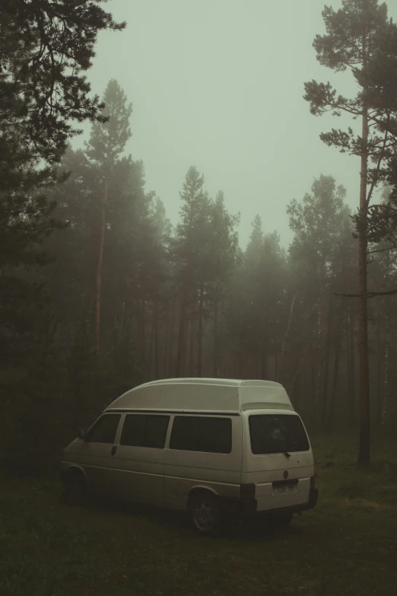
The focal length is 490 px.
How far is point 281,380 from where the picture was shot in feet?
155

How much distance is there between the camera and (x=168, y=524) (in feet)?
28.9

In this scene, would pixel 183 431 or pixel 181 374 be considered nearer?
pixel 183 431

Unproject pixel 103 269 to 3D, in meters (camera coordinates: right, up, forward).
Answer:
(-6.93, 2.04, 35.66)

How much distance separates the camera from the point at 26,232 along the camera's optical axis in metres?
15.9

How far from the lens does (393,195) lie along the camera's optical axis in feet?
48.0

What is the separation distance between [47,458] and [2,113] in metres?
10.5

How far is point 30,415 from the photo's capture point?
14.1 metres

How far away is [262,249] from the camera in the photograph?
54.3 meters

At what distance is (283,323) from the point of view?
42.7m

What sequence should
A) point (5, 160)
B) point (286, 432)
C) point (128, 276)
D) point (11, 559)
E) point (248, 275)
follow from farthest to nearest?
point (248, 275) > point (128, 276) > point (5, 160) > point (286, 432) > point (11, 559)

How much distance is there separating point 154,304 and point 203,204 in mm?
10071

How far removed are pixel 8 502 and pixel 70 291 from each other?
81.4 feet

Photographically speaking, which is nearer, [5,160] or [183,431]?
[183,431]

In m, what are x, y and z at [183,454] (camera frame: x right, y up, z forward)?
(-0.26, -2.74, 8.62)

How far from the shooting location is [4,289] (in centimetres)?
1536

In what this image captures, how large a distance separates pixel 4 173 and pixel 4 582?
11753 mm

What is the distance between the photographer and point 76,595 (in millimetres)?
5008

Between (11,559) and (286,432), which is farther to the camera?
(286,432)

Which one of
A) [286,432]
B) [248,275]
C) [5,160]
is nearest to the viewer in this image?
[286,432]

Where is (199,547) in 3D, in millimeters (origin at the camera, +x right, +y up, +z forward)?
(17, -3717, 7316)

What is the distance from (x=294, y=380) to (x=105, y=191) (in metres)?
21.3

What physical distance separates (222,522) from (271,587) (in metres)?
2.25
